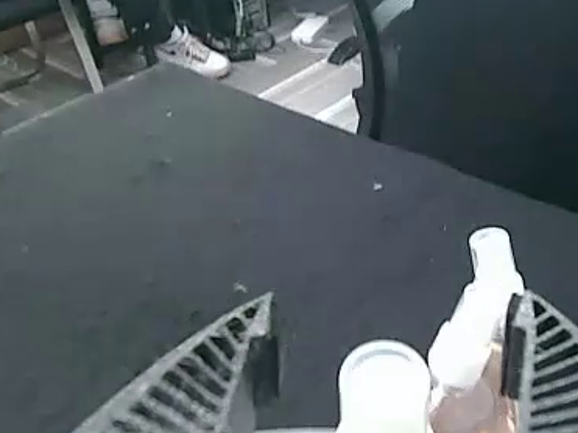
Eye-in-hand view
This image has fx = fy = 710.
farther from lens, the spot at pixel x=304, y=5 or the spot at pixel x=341, y=281 - the spot at pixel x=304, y=5
the spot at pixel x=56, y=292 depth - 0.496 metres
front-most of the spot at pixel x=385, y=232, the spot at pixel x=179, y=5 - the spot at pixel x=385, y=232
d(the spot at pixel x=56, y=292, the spot at pixel x=179, y=5) - 1.823 metres
the spot at pixel x=165, y=140 z-depth - 0.617 metres
